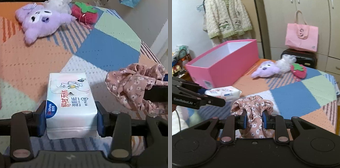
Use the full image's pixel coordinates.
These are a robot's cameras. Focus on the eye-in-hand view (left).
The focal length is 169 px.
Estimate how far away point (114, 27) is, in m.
0.419
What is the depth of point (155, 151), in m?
0.056
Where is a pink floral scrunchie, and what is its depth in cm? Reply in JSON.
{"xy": [132, 84], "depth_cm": 17.6}
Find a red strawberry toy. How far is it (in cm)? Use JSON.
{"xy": [84, 13], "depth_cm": 36.8}
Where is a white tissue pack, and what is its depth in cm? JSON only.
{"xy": [70, 101], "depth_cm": 13.8}
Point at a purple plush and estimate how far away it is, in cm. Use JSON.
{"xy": [43, 21], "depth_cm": 29.7}
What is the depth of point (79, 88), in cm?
15.5
